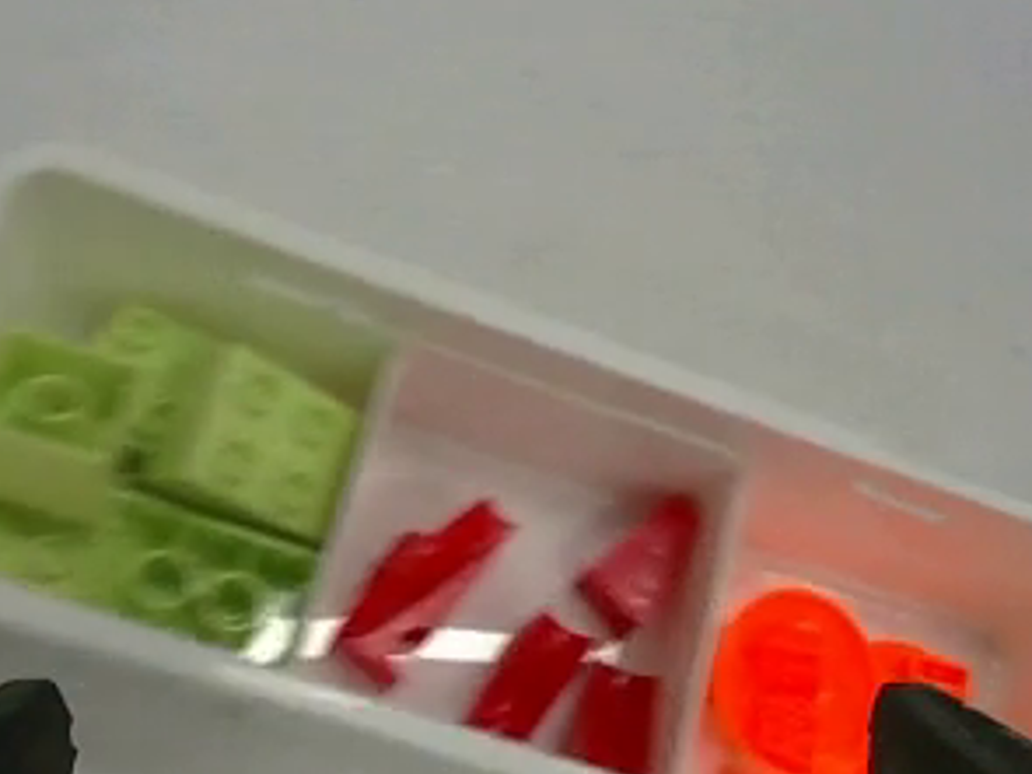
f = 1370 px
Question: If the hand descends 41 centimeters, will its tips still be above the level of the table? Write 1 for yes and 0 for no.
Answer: 0

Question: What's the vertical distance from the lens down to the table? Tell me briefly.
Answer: The camera is 32.5 centimeters above the table.

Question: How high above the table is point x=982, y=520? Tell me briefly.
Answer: Relative to the table, the height of point x=982, y=520 is 5.4 centimeters.

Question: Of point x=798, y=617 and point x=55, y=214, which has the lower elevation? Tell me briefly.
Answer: The one that's lower is point x=798, y=617.

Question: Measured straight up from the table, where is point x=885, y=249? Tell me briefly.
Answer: Relative to the table, the height of point x=885, y=249 is 0.0 centimeters.

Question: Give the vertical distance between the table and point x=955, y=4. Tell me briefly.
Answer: Measured up from the table, point x=955, y=4 is at 0.0 centimeters.

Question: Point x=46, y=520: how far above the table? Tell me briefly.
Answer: Point x=46, y=520 is 2.7 centimeters above the table.

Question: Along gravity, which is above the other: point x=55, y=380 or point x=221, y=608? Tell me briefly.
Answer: The one that's higher is point x=55, y=380.

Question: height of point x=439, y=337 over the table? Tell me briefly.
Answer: Relative to the table, the height of point x=439, y=337 is 5.1 centimeters.

